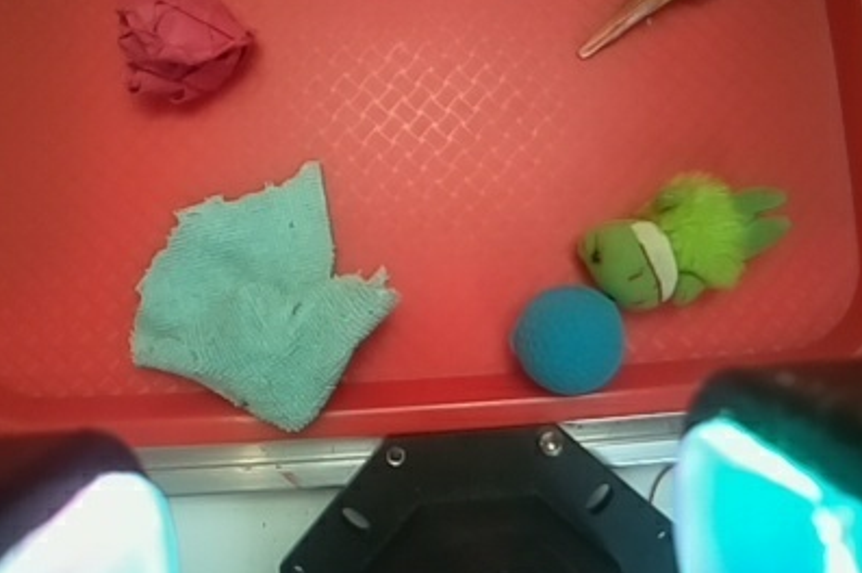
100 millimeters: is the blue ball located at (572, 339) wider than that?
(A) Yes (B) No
B
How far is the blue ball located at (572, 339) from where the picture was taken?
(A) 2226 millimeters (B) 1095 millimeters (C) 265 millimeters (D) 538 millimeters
C
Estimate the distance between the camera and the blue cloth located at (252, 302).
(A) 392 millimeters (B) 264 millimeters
B
